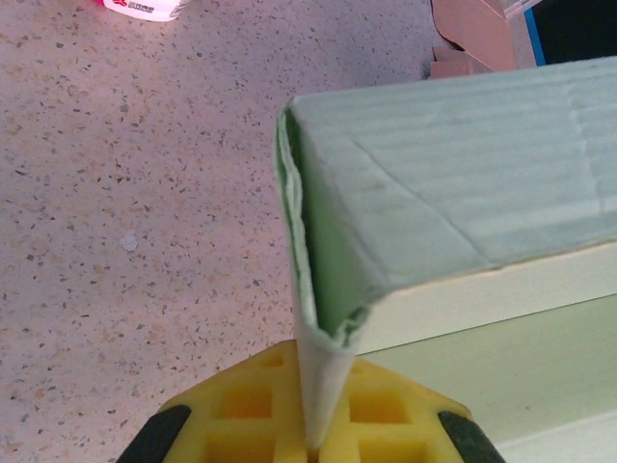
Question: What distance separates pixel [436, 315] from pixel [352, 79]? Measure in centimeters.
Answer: 24.6cm

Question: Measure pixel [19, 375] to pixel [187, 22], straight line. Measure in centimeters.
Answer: 20.6cm

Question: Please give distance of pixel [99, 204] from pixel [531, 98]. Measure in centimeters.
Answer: 18.0cm

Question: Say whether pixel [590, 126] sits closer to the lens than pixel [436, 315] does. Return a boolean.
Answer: True

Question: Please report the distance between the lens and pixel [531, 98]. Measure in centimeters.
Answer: 6.7cm

